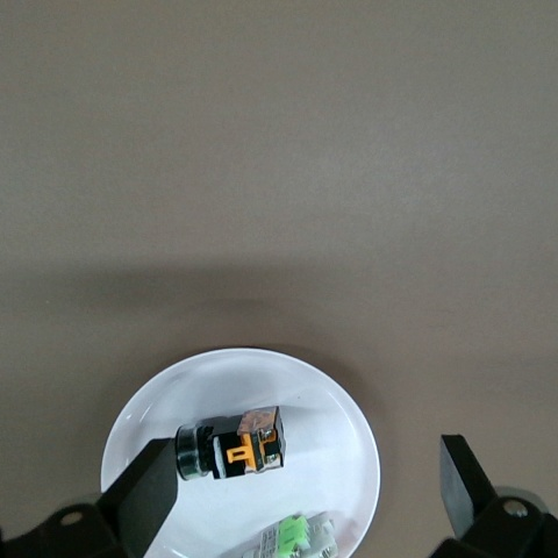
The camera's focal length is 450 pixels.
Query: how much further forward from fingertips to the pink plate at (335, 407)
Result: About 142mm, forward only.
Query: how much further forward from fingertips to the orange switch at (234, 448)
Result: About 109mm, forward only.
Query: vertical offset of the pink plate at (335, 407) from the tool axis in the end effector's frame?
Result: It's 44mm down in the gripper's frame.
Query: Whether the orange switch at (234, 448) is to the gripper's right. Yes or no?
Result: no
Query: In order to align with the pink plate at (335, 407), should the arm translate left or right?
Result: My answer: right.
